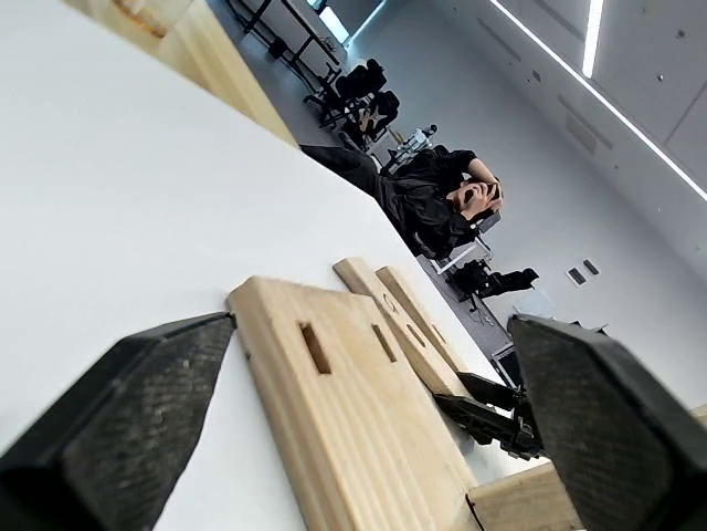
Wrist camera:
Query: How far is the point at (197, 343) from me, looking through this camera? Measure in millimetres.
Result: 77 millimetres
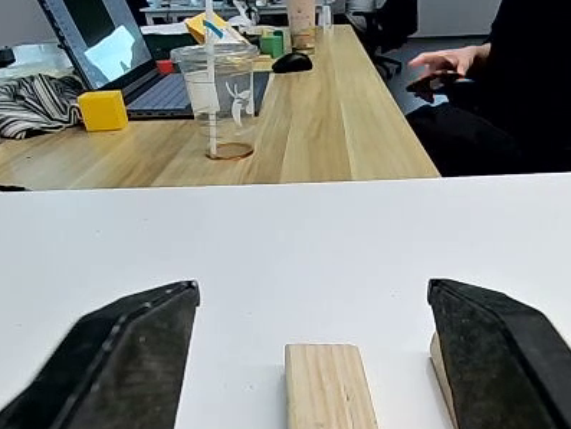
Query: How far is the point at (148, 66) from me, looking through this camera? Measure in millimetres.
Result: 1039 millimetres
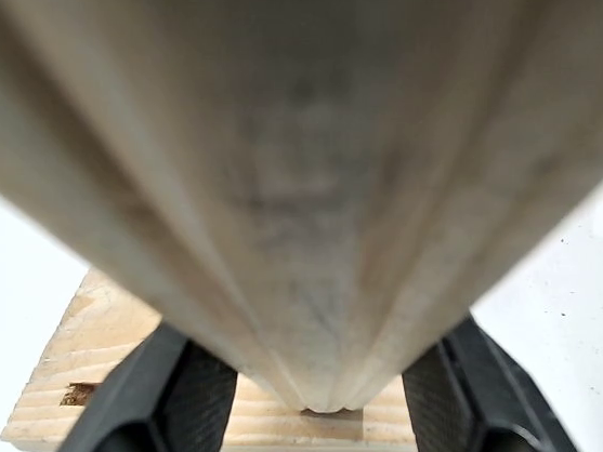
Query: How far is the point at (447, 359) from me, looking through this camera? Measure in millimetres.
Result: 60 millimetres
